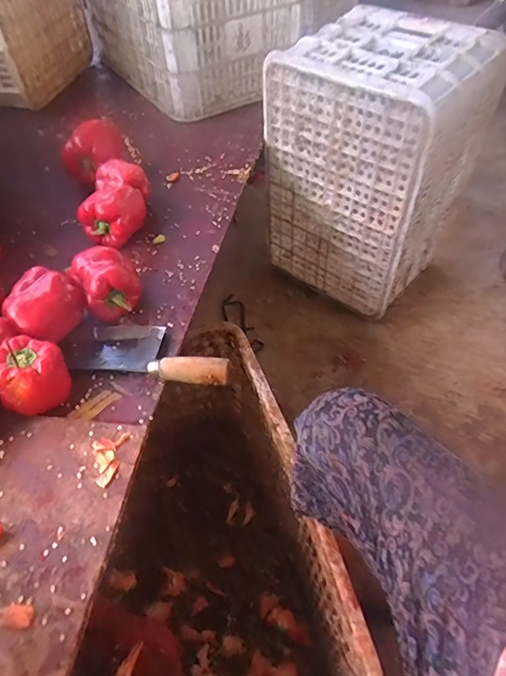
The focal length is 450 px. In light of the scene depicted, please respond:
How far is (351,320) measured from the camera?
1.083 meters

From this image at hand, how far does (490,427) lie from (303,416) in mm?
596

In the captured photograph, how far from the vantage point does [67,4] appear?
1096 mm

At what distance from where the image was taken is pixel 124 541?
77.2 cm

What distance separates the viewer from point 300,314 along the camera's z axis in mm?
1087

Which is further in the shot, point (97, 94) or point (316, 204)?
point (97, 94)

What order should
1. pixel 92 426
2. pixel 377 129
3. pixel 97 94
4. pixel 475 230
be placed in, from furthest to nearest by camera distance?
pixel 475 230
pixel 97 94
pixel 377 129
pixel 92 426

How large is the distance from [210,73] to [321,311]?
56.2cm

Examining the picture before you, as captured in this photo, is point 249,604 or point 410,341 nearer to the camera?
point 249,604

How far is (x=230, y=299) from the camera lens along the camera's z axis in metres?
1.140

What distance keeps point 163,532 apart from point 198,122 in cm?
83.6

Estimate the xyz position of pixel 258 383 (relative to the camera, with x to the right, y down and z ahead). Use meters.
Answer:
(0.008, 0.065, 0.647)

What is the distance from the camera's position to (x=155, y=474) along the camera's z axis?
851 mm

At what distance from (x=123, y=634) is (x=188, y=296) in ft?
1.378

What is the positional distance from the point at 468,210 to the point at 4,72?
1.216 m

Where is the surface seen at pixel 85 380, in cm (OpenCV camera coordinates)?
(-20.9, 5.3, 56.6)

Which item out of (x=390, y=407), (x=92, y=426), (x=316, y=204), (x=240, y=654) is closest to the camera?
(x=390, y=407)

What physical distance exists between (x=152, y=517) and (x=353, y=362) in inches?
20.36

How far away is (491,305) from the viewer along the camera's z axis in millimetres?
1094

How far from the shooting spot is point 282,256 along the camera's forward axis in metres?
1.148

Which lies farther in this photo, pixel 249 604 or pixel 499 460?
pixel 499 460

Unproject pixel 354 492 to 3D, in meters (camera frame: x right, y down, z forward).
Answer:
(0.092, 0.139, 0.407)

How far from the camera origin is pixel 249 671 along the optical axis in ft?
2.080
